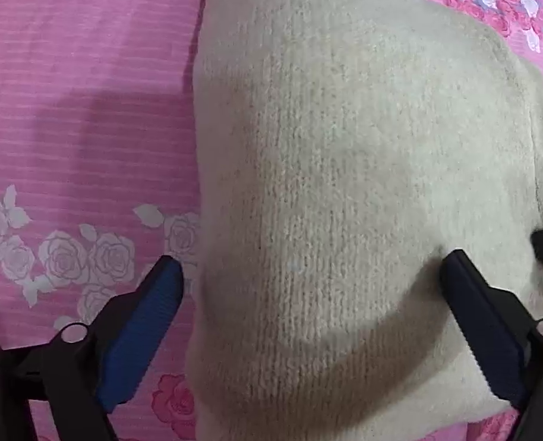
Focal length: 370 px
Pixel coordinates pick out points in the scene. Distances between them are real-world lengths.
The distance from the spot at (324, 150) to the spot at (420, 393) is 10.2 cm.
The distance from the camera to the spot at (539, 43) is 28.2 cm.
From the lens, the spot at (86, 25) is about 16.5 cm away.
The image puts the spot at (397, 257) at a depth of 12.2 cm.
Checking the spot at (94, 85) against the spot at (218, 134), the one with less depth is the spot at (218, 134).
The camera's distance to the spot at (420, 393) comes out to 12.4 cm.
